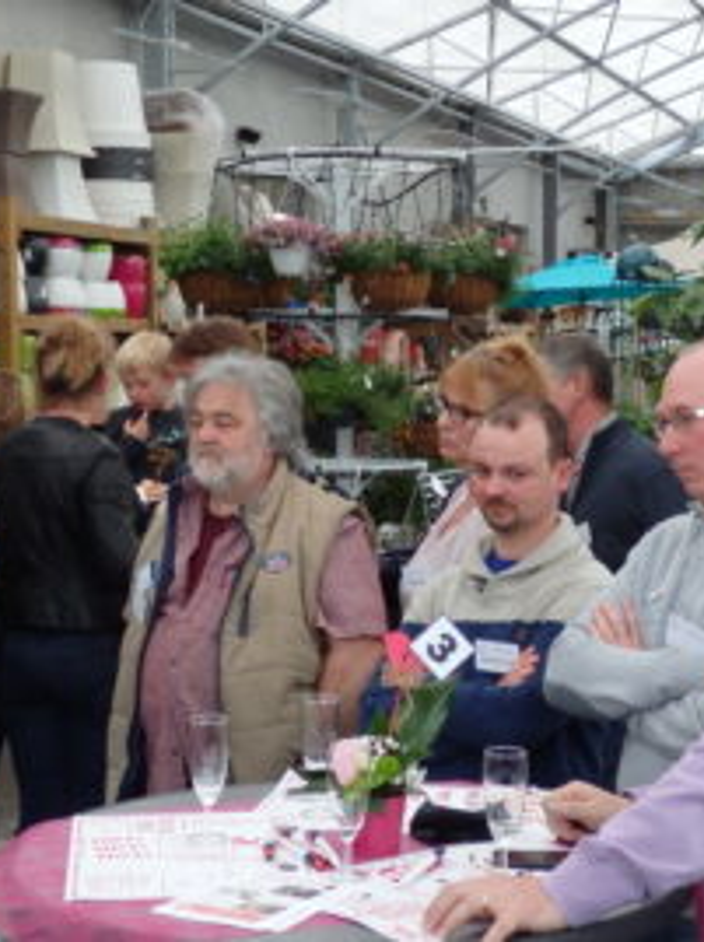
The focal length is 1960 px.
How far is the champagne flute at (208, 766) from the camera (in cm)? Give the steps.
Endpoints: (208, 711), (208, 809)
Physical span ≈ 11.2 cm
Span in the image = 809 - 711 = 98 px
Distance = focal length * physical span / span in the image = 1960 * 11.2 / 98 = 224.0 cm
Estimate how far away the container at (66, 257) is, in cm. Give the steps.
Endpoints: (64, 237), (64, 276)
Physical span ≈ 14.4 cm
Span in the image = 276 - 237 = 39 px
Distance = focal length * physical span / span in the image = 1960 * 14.4 / 39 = 723.7 cm
